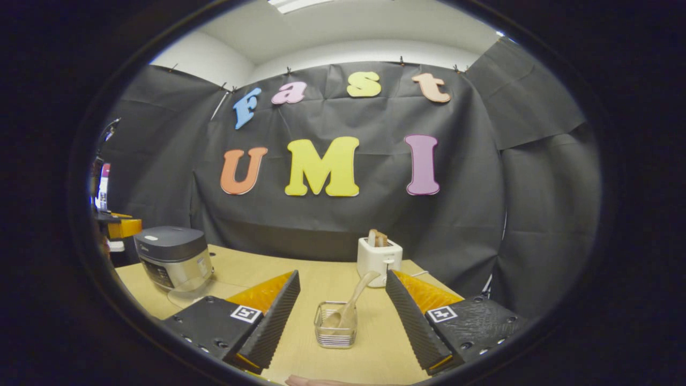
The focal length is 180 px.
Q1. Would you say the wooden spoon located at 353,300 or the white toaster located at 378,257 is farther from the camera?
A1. the white toaster

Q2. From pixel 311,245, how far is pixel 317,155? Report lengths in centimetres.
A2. around 49.9 cm

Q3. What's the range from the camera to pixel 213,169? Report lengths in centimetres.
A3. around 87.2 cm

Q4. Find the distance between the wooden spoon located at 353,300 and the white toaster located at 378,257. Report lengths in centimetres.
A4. around 24.5 cm

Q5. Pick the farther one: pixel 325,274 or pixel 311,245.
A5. pixel 311,245

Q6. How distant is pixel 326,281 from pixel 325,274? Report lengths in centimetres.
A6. around 5.9 cm

